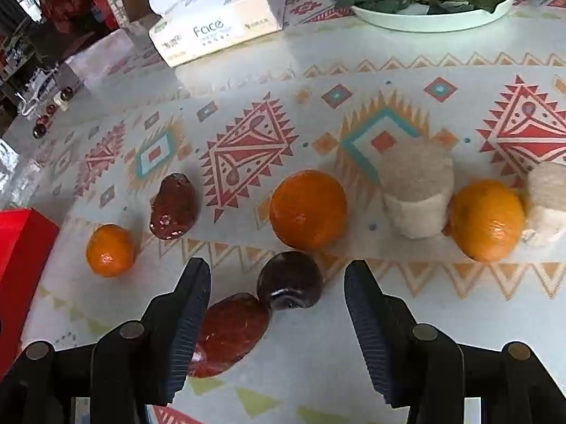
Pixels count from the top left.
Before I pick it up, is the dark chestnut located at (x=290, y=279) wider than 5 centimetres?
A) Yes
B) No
B) No
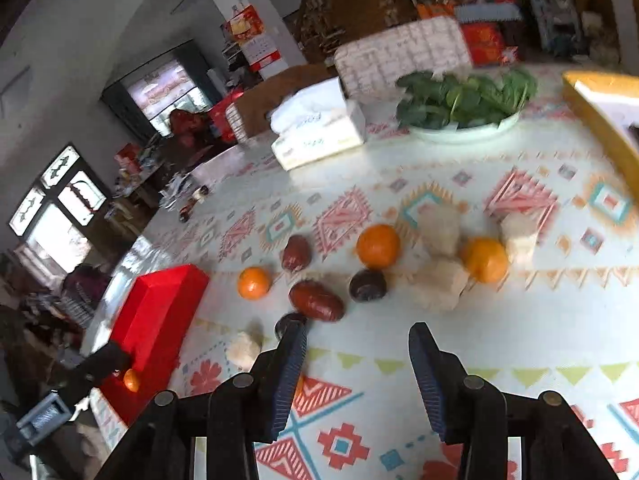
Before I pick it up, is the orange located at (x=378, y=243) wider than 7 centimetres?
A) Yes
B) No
B) No
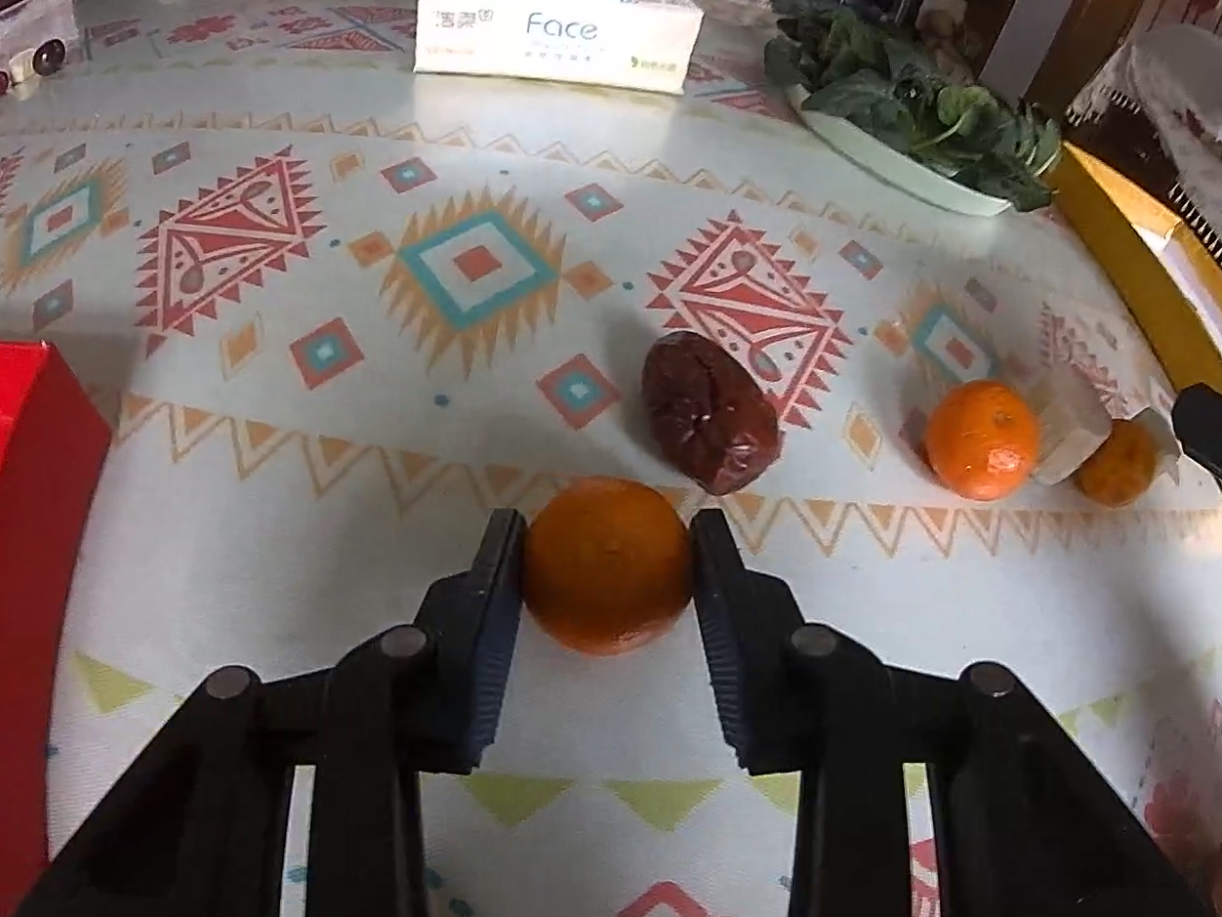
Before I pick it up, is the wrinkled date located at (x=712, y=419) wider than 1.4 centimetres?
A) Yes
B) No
A) Yes
